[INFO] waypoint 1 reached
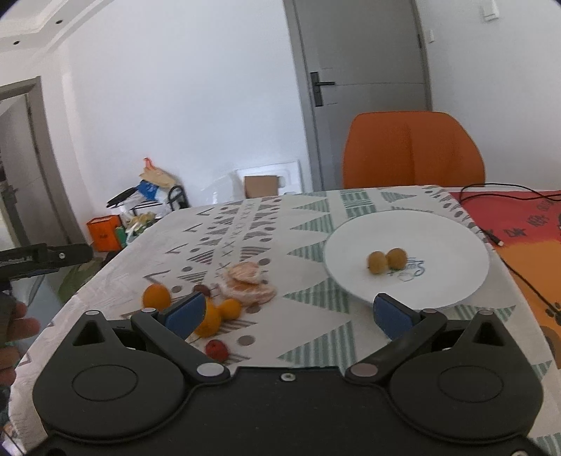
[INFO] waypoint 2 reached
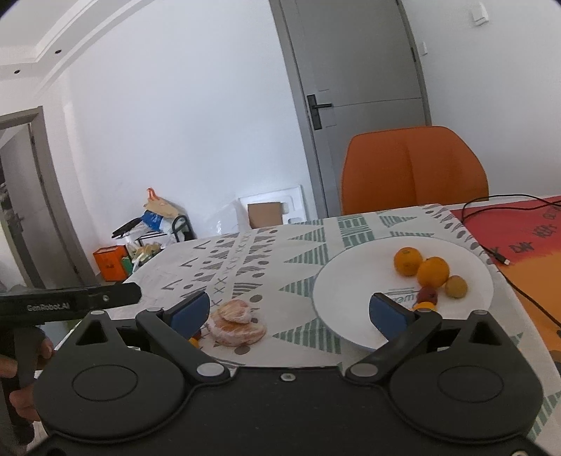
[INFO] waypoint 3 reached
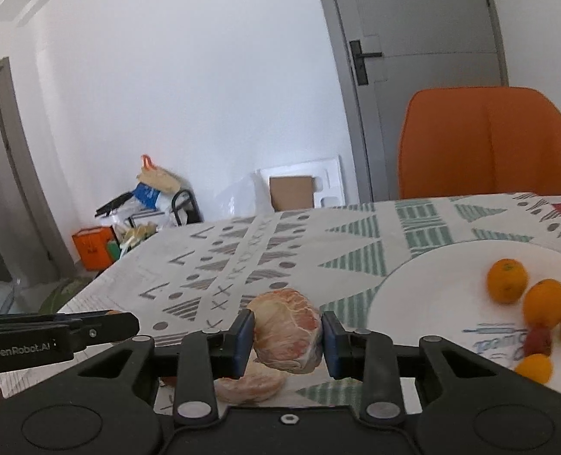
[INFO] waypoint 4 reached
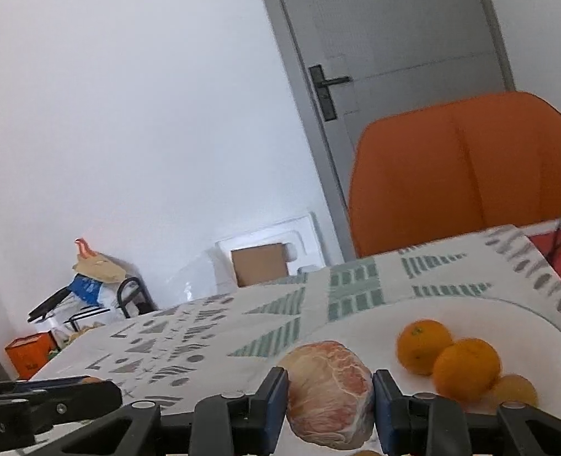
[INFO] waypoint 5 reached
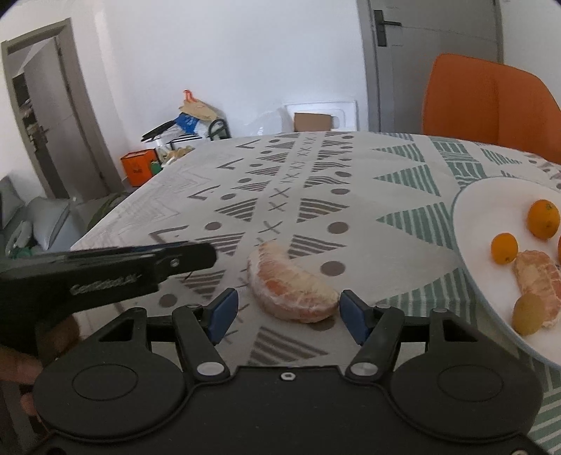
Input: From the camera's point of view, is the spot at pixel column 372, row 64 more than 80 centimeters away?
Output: yes
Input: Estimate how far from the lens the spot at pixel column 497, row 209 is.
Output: The camera is 17.8 centimeters from the spot at pixel column 497, row 209.
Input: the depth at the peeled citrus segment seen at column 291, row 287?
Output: The camera is 16.5 centimeters from the peeled citrus segment seen at column 291, row 287.
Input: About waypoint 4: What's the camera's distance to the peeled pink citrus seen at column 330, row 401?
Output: About 11.2 centimeters.
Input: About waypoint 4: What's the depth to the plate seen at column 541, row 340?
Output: Depth: 19.6 centimeters.
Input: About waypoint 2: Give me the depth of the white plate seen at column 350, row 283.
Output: It's roughly 31.1 centimeters from the lens.
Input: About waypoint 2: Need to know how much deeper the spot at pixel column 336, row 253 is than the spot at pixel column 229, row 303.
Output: My estimate is 9.4 centimeters.
